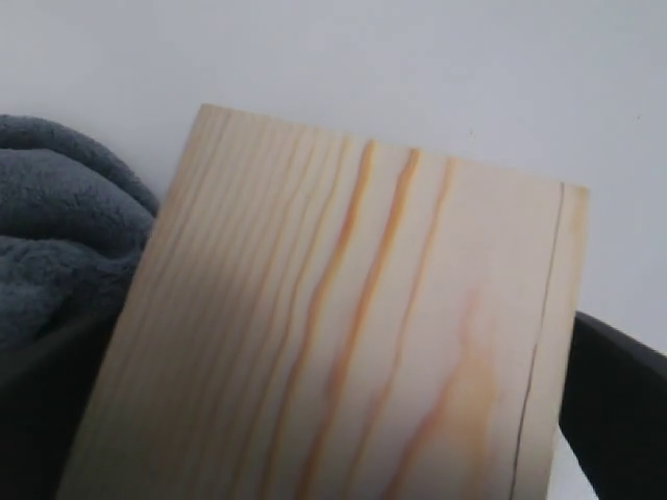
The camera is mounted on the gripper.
### Tell me the along-axis distance from the gripper's tips to the towel located at (77, 214). (Unit: millimeters)
51

### In the image from the wrist camera, what shift lines the gripper up on the towel located at (77, 214)? (Unit: millimeters)
left: 79, up: 22

